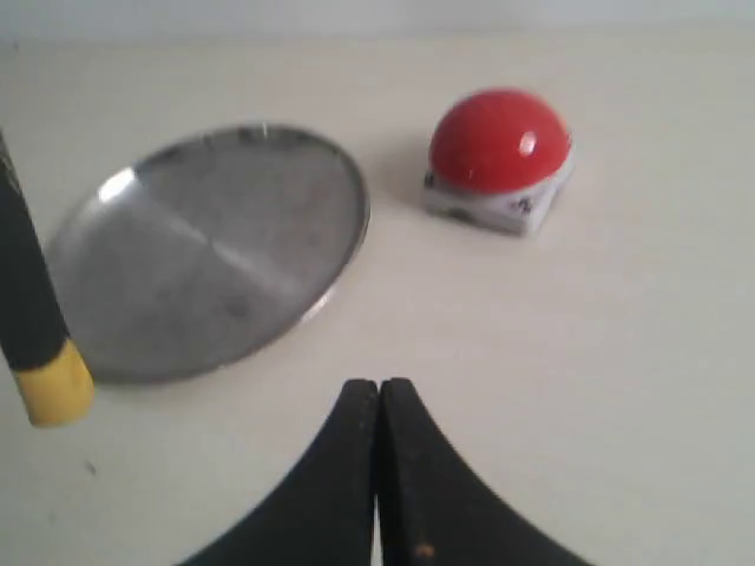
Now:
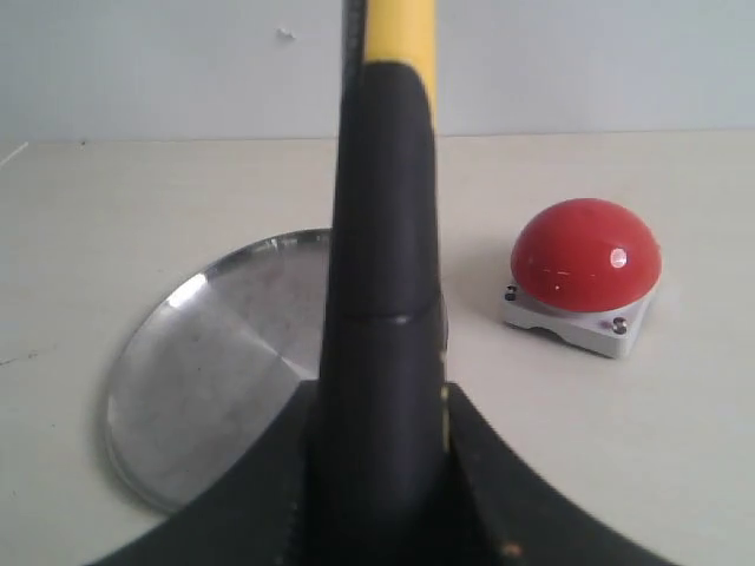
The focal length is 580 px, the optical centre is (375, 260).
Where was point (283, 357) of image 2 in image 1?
[214, 244]
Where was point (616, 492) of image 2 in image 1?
[509, 353]
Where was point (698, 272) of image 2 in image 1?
[608, 159]
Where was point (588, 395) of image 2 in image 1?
[494, 272]
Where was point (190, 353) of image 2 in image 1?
[121, 243]
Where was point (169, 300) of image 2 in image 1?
[99, 192]
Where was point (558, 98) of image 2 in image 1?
out of view
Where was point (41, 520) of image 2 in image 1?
out of view
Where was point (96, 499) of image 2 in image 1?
hidden
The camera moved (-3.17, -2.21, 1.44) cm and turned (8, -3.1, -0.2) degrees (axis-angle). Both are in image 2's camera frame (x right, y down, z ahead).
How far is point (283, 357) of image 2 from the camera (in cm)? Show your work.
Same point in image 1: (214, 244)
Lens distortion: small
Corrected for the turn = (214, 244) rotated by (-8, 3.1, 0.2) degrees = (246, 324)
Disparity in x = 246 - 283 = -37 px
Pixels from centre = 246 - 375 = -129 px
Depth = (focal length × move right - pixels from centre × move ahead) / disparity = (580 × (-3.17) - (-129) × 1.44) / (-37) = (-1838.6 - (-185.76)) / (-37) = -1652.84 / (-37) = 44.7 cm
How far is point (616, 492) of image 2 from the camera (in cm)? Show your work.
Same point in image 1: (509, 353)
Lens distortion: small
Corrected for the turn = (509, 353) rotated by (-8, 3.1, 0.2) degrees = (547, 441)
Disparity in x = 547 - 616 = -69 px
Pixels from centre = 547 - 375 = 172 px
Depth = (focal length × move right - pixels from centre × move ahead) / disparity = (580 × (-3.17) - 172 × 1.44) / (-69) = (-1838.6 - 247.68) / (-69) = -2086.28 / (-69) = 30.2 cm
